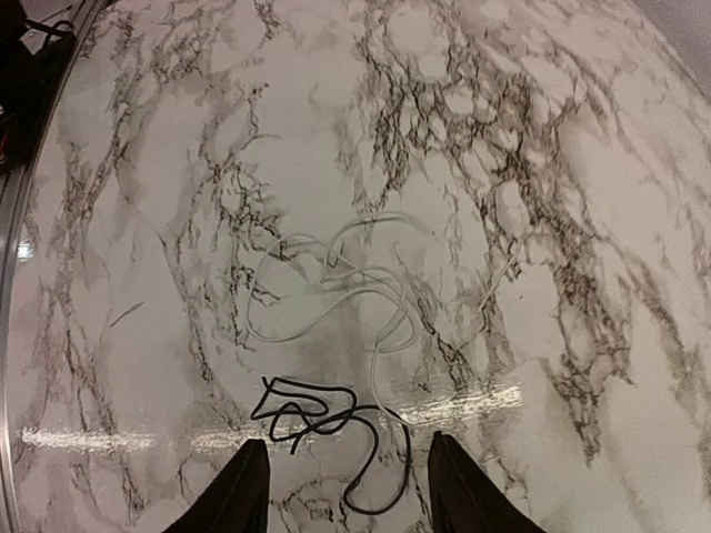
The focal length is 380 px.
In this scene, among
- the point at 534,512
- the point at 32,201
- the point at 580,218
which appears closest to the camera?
the point at 534,512

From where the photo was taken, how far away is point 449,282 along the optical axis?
0.211 meters

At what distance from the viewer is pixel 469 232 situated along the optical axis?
221 millimetres

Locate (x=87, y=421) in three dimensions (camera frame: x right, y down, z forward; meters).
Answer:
(-0.162, 0.099, 0.188)

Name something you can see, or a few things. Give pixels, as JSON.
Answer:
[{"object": "pale cable", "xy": [278, 339]}, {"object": "black cable", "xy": [304, 388]}]

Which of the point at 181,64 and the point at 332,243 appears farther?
the point at 181,64

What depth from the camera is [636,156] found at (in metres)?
0.239

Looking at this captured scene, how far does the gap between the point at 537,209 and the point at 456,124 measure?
81 millimetres

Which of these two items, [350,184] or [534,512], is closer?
[534,512]

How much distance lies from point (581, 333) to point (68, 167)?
0.397 meters

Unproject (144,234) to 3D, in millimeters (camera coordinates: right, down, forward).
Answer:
(-133, -19, 229)

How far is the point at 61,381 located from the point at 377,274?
218mm

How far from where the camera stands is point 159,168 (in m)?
0.247

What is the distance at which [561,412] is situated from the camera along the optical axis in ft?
0.596

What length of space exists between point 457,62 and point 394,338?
0.223m

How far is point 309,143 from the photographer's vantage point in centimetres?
24.7

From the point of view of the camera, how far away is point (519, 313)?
20.2cm

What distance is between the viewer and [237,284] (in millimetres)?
215
